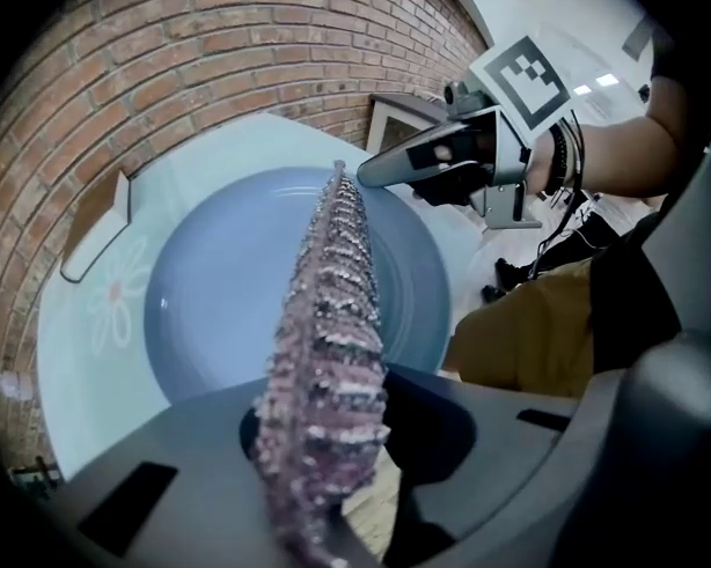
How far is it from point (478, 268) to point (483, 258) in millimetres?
134

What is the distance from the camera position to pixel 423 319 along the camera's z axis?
134mm

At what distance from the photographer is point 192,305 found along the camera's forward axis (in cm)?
12.0

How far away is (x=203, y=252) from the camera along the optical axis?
136 millimetres

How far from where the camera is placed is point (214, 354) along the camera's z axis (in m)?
0.114

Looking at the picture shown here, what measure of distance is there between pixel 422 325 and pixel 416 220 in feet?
0.319

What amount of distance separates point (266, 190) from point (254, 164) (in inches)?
4.66

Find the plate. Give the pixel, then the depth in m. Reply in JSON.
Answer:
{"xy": [214, 297], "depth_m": 0.130}

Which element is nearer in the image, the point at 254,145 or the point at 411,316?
the point at 411,316

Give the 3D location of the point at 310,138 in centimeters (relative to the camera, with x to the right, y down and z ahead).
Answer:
(-8.4, -27.9, 26.7)

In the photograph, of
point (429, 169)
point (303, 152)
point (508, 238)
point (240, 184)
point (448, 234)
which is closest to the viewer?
point (429, 169)

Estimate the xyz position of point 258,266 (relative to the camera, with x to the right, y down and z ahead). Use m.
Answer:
(-0.092, -0.016, 0.152)

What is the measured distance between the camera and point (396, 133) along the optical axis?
890mm

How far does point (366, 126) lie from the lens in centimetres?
68.7

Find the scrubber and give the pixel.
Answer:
(330,321)

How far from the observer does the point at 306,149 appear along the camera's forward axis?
0.248 meters

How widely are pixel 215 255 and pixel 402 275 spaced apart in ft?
0.593

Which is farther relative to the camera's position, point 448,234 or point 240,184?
point 448,234

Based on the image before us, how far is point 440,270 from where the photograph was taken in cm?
13.9
